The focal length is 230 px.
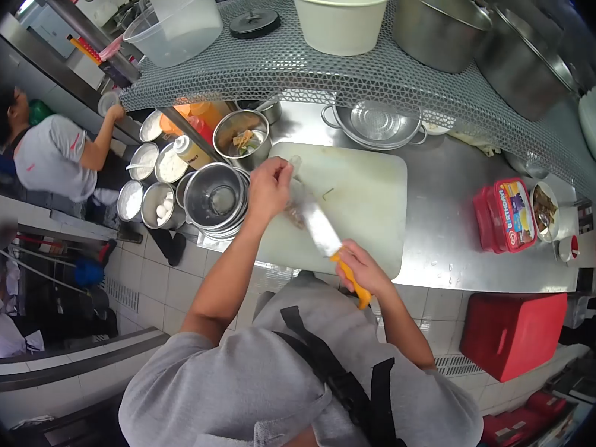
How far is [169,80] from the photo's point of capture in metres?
0.240

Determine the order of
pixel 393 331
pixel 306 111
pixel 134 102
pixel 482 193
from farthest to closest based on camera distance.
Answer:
pixel 306 111, pixel 482 193, pixel 393 331, pixel 134 102

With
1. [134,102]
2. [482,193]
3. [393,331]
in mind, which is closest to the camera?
[134,102]

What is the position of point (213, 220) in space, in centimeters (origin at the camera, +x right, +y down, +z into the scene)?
(-20.8, -0.7, 54.0)

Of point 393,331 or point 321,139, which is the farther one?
point 321,139

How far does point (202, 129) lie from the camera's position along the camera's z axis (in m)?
0.571

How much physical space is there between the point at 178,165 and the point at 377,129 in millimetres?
635

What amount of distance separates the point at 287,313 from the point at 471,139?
78.8 centimetres

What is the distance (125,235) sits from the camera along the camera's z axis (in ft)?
4.827

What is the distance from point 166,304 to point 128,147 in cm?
131.6

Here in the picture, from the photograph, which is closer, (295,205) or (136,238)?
(295,205)

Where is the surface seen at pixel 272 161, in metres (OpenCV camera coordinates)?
(-0.044, -0.109, 0.393)

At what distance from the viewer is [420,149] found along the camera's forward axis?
62.7 cm

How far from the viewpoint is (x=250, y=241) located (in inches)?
14.51

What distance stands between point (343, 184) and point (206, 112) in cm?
45.3

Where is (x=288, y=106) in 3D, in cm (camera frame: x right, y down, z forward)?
(-3.0, -40.5, 72.7)

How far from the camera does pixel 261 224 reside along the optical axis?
0.372 metres

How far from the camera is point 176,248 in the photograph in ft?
4.734

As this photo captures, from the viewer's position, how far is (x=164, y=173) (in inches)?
26.70

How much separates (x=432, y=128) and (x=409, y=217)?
31.6cm

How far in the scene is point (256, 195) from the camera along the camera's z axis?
37.7cm

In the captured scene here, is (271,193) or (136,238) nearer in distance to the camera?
(271,193)

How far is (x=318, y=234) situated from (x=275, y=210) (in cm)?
14.3
